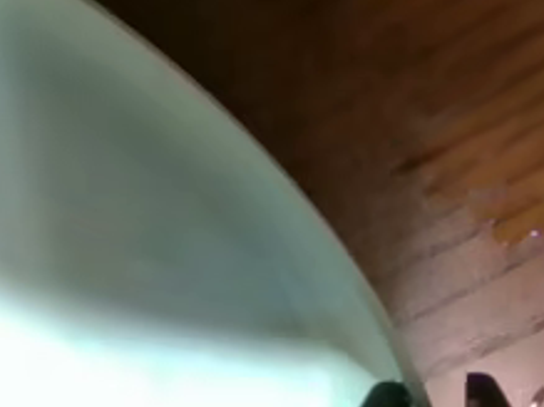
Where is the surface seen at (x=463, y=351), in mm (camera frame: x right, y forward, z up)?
(36, 148, -28)

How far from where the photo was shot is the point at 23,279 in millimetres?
132

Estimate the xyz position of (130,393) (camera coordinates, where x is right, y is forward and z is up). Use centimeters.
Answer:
(-2.2, 13.6, -3.0)

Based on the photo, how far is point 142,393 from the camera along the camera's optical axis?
0.135 m

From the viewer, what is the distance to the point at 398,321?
5.79 inches

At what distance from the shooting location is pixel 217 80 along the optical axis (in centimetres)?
13.2

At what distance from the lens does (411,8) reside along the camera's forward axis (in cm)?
12.8

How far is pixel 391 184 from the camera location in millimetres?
138

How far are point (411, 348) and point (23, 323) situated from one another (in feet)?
0.214

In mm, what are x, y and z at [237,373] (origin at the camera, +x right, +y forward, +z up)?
(-5, 132, -27)

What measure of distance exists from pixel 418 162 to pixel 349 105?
1.6cm

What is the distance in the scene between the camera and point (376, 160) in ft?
0.448

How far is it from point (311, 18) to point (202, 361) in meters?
0.057

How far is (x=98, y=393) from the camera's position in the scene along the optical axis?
0.137m

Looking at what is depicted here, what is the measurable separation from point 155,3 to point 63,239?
0.127 ft

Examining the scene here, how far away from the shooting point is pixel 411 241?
14.1 cm
